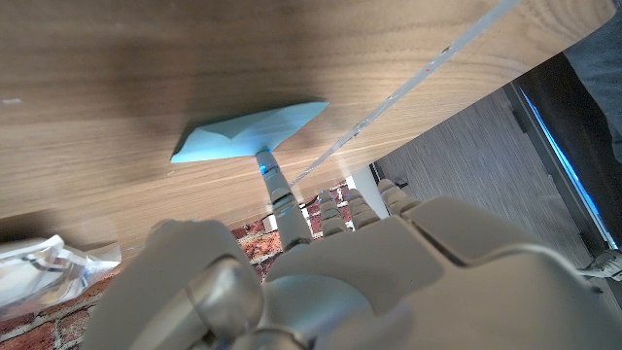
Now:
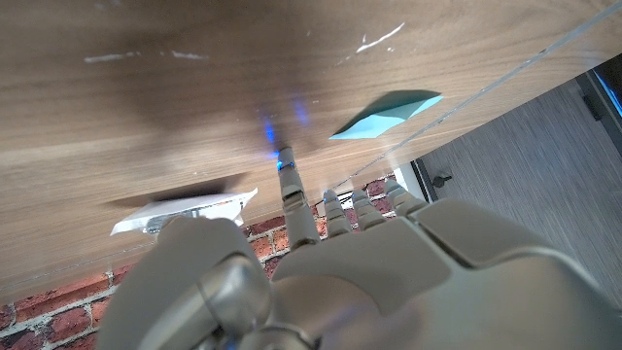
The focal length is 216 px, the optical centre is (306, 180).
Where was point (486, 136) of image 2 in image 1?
[436, 145]
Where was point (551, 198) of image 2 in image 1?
[491, 203]
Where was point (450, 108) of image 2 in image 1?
[359, 118]
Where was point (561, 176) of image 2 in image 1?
[498, 183]
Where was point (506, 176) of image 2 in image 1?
[454, 183]
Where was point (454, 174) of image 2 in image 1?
[409, 181]
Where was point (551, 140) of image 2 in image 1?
[489, 150]
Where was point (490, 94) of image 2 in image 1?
[405, 104]
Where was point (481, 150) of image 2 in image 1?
[432, 158]
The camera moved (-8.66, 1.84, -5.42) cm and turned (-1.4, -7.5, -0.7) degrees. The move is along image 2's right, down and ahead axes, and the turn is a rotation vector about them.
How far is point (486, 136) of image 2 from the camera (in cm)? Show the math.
Same point in image 1: (436, 145)
Lens distortion: small
Without the rotation = (436, 145) rotated by (1.4, 7.5, 0.7) degrees = (479, 138)
Parallax in x = 479 - 486 = -7 px, too small to triangulate
Depth by eye ≈ 136.5 cm
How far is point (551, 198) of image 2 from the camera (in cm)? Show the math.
Same point in image 1: (491, 203)
Lens distortion: small
Without the rotation = (491, 203) rotated by (1.4, 7.5, 0.7) degrees = (546, 203)
Parallax in x = 546 - 551 = -5 px, too small to triangulate
Depth by eye ≈ 115.9 cm
